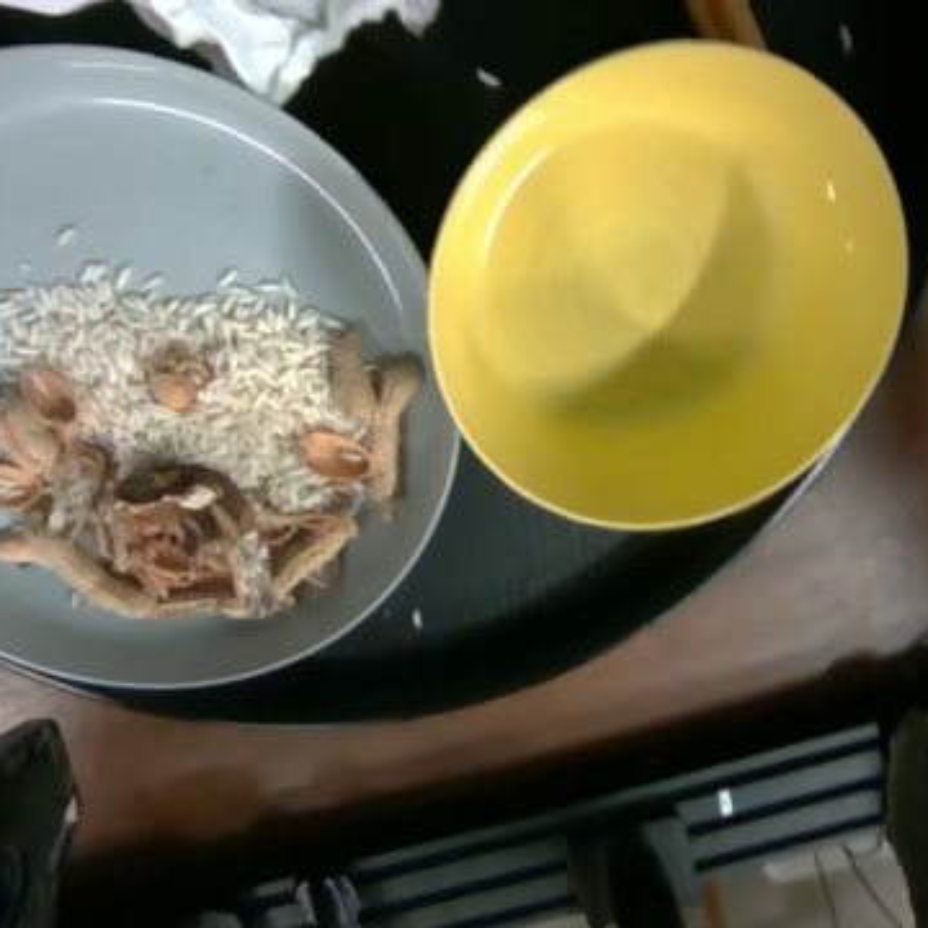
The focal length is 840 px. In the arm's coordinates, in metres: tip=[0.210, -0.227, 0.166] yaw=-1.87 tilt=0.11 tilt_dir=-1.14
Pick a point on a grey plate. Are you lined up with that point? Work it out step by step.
Grey plate: pixel (39, 140)
Spot straight below the gripper: (443, 412)
Offset right in the picture ~ -0.102 m
Offset up in the picture ~ 0.064 m
Picture right, in the arm's axes = (cos(yaw), sin(yaw)) = (cos(-1.87), sin(-1.87)) = (-0.295, -0.956)
Picture up, in the arm's axes = (-sin(yaw), cos(yaw)) = (0.956, -0.295)
Move = offset right * picture right + offset up * picture up = -0.102 * (-0.295, -0.956) + 0.064 * (0.956, -0.295) = (0.091, 0.079) m
New position = tip + move = (0.210, -0.227) + (0.091, 0.079) = (0.301, -0.148) m
Length of the move = sqrt(0.091**2 + 0.079**2) = 0.121 m
Lined up (within 0.02 m)? 0.121 >= 0.02, so no
